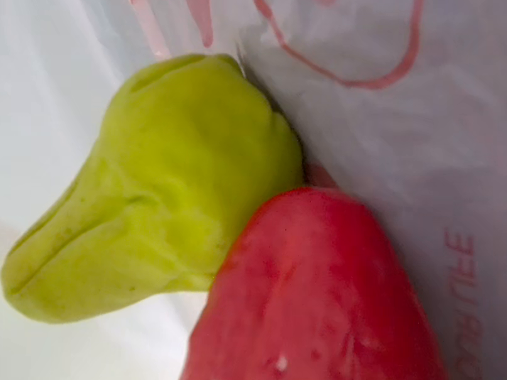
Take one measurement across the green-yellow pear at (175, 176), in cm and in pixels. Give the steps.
True size: about 8.7 cm
Endpoints: (47, 322), (255, 86)
Size in pixels = sqrt((255 - 47)^2 + (322 - 86)^2) = 315 px
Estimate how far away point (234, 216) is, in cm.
10.0
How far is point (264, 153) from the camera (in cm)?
10.5
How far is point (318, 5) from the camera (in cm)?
7.7
